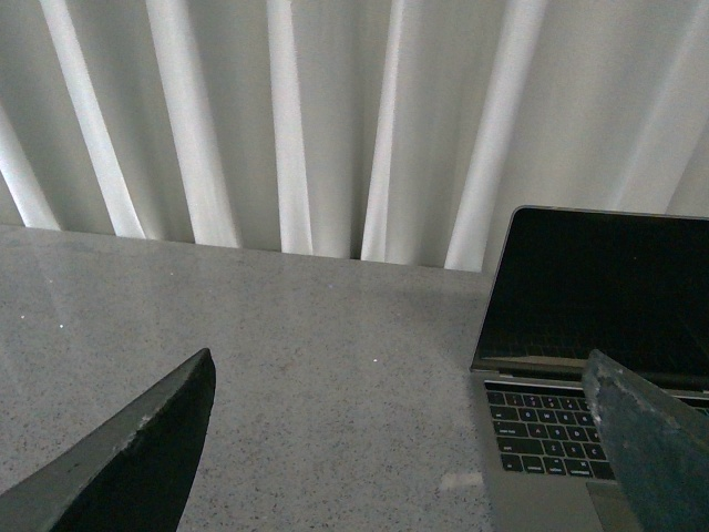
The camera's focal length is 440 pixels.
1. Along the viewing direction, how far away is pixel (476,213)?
Its depth is about 0.604 m.
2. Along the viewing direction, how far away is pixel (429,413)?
Its depth is about 0.434 m.
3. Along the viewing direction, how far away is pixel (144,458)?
Its depth is about 0.071 m.
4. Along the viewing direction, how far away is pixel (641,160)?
Its depth is about 0.540 m.
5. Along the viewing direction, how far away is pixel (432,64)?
Its depth is about 0.523 m.
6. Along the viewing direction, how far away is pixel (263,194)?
Its depth is about 0.669 m.
